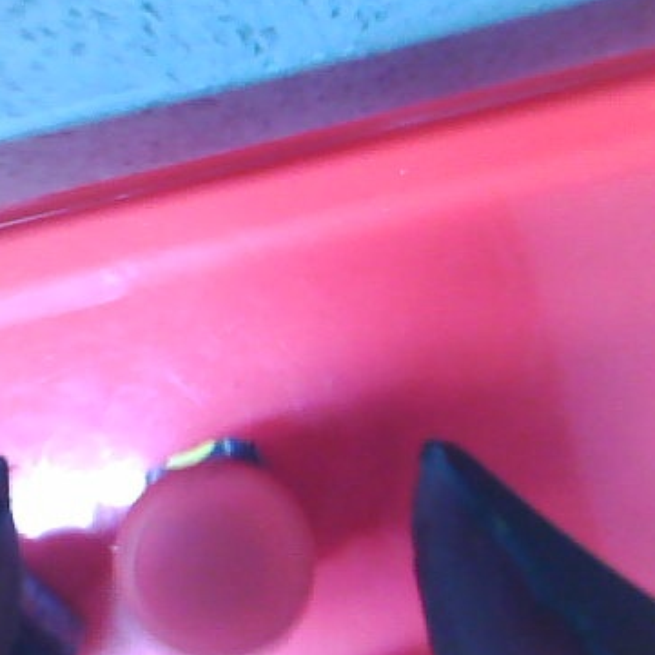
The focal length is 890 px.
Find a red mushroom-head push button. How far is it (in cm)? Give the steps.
Pixel: (213, 565)
Edges: (115, 550), (314, 550)
Size in the image = 314 − 115 = 199 px
Physical size ≈ 3.7 cm
Distance from the camera = focal length × physical size ÷ size in the image = 890 × 3.7 ÷ 199 = 16.5 cm
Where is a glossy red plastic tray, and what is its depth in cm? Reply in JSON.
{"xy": [398, 298], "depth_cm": 24.7}
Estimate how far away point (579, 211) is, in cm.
24.7
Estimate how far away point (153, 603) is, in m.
0.165
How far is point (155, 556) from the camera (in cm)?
16.6
